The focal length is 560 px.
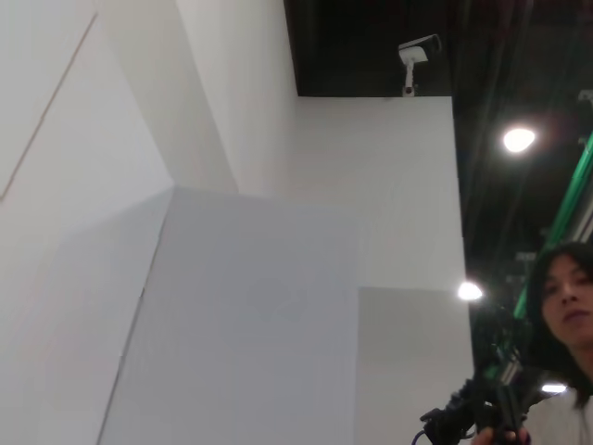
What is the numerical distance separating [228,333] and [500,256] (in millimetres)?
3973

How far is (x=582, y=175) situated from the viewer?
3.136 m

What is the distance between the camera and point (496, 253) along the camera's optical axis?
4507 millimetres

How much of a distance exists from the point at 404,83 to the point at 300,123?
1.713ft

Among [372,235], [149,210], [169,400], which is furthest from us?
[372,235]

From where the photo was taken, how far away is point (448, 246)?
7.079 feet

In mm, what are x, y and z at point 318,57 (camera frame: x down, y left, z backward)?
(-815, -133, -2735)

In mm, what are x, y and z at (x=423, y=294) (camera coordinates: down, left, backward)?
(249, -482, -2045)

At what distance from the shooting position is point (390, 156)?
8.076ft

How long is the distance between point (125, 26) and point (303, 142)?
161.9 cm

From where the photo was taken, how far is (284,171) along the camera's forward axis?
239.4 centimetres

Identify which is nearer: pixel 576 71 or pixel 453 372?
pixel 453 372

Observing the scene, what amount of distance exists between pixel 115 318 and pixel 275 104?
1.466 meters

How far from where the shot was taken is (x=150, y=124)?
1.076 m

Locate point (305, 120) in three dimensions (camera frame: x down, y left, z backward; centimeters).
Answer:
(-49.3, -6.9, -265.2)

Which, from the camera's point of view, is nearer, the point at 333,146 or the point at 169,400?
the point at 169,400

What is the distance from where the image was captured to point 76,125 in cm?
79.9

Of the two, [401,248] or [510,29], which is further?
[510,29]

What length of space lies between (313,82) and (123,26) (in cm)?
184.1

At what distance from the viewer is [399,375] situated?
1.877 metres

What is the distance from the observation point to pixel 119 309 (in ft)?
3.060

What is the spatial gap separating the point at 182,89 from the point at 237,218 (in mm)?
343

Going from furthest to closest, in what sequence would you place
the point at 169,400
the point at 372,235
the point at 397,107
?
the point at 397,107
the point at 372,235
the point at 169,400
